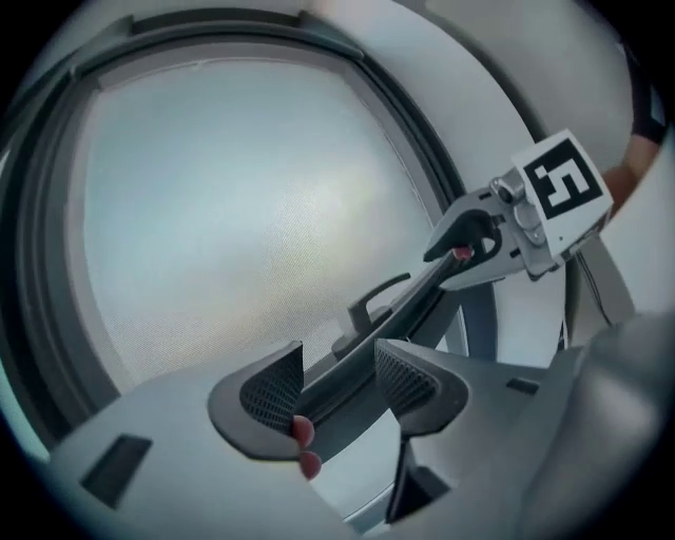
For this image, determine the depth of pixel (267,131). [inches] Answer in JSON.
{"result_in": 8.9}
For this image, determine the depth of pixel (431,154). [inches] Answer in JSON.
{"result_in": 14.1}
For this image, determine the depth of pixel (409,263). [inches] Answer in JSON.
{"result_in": 14.2}
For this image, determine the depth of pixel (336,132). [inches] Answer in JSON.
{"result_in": 12.2}
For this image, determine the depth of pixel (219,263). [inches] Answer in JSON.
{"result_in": 7.0}
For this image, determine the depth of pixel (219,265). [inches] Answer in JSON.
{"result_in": 6.9}
